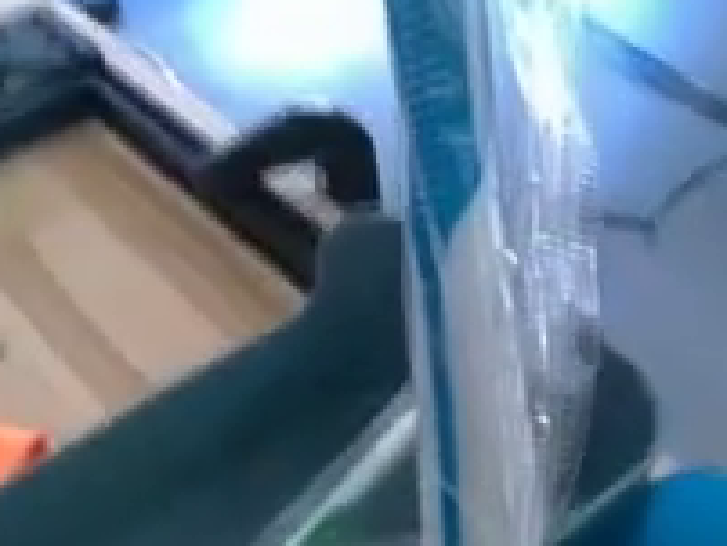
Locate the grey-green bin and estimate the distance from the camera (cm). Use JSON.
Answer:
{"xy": [189, 540], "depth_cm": 39.0}

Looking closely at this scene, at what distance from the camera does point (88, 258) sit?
0.512 m

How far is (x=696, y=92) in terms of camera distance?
6.844ft

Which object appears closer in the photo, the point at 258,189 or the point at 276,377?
the point at 276,377

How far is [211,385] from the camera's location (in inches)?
15.48

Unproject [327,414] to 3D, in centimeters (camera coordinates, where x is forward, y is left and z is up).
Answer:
(42.5, 1.3, -5.2)

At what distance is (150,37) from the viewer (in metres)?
2.288

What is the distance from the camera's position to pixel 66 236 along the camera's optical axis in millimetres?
525

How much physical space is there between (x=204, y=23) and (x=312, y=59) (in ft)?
0.831

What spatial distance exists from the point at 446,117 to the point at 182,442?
29.4cm

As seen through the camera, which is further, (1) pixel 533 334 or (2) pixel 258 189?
(2) pixel 258 189

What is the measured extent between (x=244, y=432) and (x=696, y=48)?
6.418 ft

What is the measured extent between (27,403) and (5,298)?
0.206 feet

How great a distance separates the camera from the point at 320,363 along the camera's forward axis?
16.48 inches

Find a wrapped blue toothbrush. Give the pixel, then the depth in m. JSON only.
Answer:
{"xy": [457, 189], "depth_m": 0.113}

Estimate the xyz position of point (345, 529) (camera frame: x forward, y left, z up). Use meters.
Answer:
(0.368, 0.005, -0.082)

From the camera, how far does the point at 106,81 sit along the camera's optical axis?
58.5cm

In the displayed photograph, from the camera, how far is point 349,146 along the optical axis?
0.513 metres
